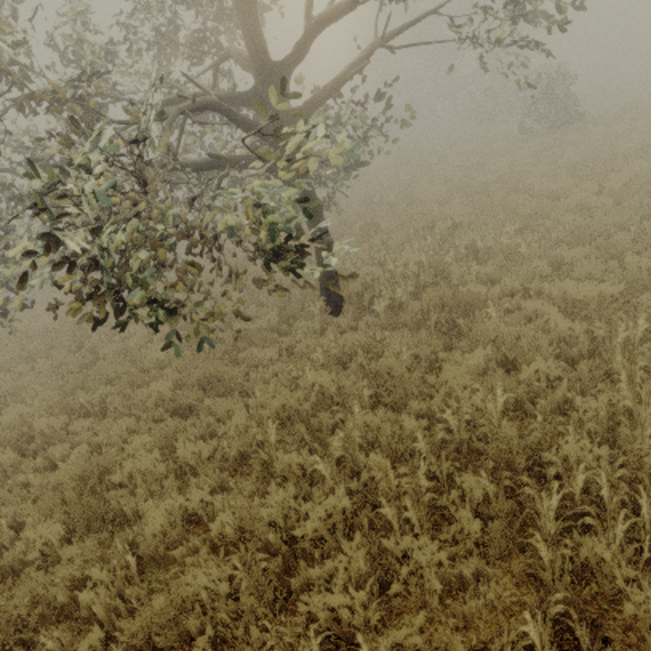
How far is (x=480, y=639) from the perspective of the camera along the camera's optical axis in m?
3.72

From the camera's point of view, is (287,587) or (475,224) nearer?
(287,587)

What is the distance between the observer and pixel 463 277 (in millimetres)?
9318

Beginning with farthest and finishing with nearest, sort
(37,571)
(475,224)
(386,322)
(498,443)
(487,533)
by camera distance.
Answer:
1. (475,224)
2. (386,322)
3. (37,571)
4. (498,443)
5. (487,533)

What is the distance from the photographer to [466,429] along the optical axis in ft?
18.1

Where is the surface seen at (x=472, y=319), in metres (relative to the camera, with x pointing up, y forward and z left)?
(0.08, 8.30, -2.40)

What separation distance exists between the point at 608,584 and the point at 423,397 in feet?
10.6

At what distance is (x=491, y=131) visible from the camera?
98.2 feet

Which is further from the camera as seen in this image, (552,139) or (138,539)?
(552,139)

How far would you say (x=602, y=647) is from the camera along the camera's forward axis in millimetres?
3088

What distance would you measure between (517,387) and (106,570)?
519 cm

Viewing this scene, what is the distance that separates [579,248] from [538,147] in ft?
45.4

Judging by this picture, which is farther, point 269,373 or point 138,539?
point 269,373

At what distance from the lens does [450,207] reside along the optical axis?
1624cm

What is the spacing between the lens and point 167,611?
419 centimetres

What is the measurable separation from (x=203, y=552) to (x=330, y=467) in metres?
1.54

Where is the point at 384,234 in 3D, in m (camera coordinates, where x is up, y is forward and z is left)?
(2.56, 14.83, -1.71)

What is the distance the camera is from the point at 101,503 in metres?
6.01

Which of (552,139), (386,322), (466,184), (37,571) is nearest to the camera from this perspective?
(37,571)

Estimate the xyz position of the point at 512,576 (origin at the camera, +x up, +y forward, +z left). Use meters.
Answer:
(-2.12, 4.13, -1.58)

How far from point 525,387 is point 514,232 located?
20.1 feet
